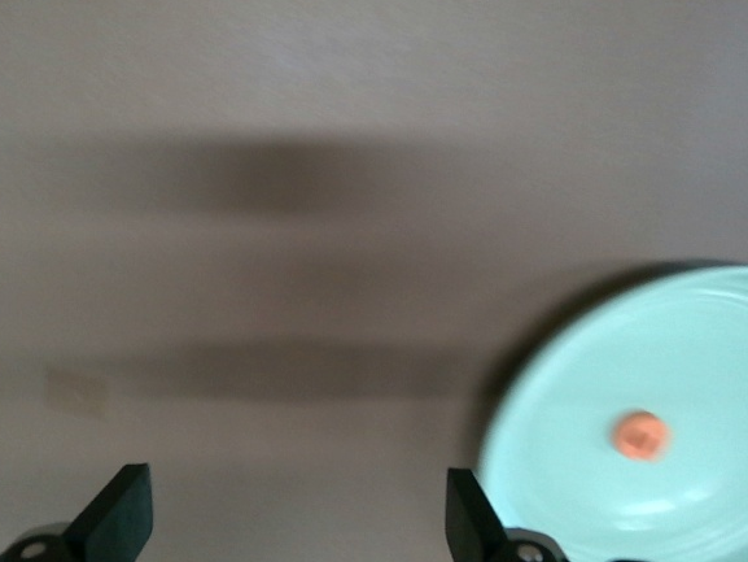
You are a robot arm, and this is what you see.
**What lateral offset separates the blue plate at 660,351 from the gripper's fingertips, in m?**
right 0.168m

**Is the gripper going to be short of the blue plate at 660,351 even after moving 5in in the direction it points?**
nope

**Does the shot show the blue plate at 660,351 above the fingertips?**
yep

